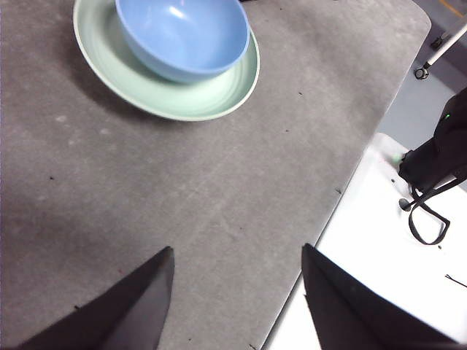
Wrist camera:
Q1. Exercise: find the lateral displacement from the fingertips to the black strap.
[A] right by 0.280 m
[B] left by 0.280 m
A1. [A]

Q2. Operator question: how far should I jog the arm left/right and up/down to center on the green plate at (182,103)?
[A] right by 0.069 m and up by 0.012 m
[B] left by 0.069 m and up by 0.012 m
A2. [B]

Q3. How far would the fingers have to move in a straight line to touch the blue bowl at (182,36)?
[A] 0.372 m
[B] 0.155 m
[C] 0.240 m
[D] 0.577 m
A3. [A]

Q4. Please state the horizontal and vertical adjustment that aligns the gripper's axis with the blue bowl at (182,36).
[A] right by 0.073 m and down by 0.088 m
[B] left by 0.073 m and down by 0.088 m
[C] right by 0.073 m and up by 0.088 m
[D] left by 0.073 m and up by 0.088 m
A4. [D]

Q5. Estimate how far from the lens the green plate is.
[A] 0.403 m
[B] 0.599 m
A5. [A]

